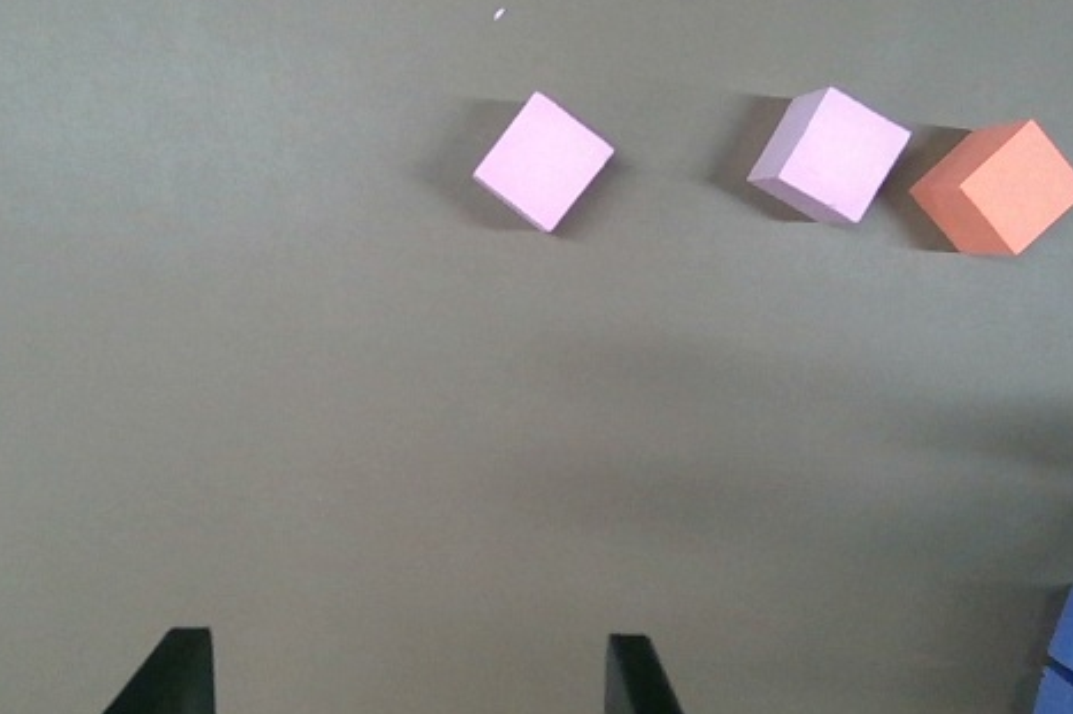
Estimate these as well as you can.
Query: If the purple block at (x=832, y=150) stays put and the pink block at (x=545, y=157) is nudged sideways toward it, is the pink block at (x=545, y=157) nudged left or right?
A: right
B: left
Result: A
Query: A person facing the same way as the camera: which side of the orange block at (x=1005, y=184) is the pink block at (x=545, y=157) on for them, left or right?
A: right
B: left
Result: B
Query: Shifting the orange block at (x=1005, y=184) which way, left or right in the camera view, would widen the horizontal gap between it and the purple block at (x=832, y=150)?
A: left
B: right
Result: B
